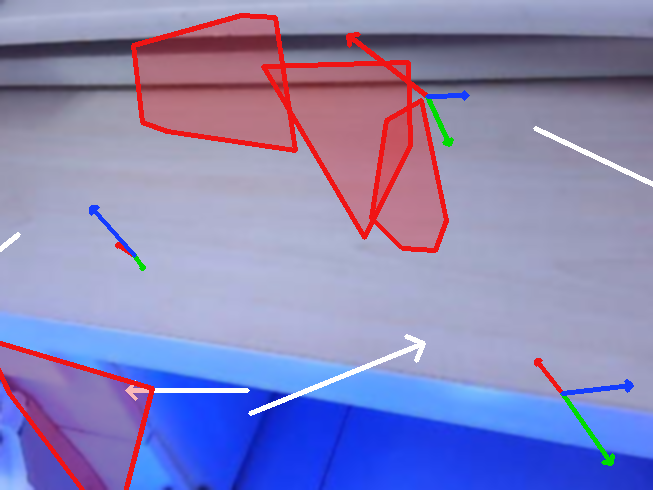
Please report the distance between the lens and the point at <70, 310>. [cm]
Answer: The point at <70, 310> sits about 32 centimeters away.
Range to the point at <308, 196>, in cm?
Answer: About 34 centimeters from the camera.
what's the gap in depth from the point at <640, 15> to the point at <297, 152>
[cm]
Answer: It's 8 centimeters deeper.
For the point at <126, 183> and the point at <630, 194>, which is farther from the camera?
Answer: The point at <126, 183> is further away.
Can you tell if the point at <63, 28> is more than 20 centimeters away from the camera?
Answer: Yes.
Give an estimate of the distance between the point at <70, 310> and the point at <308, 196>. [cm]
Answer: 11 centimeters or so.
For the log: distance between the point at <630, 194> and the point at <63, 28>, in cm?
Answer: 29 centimeters or so.
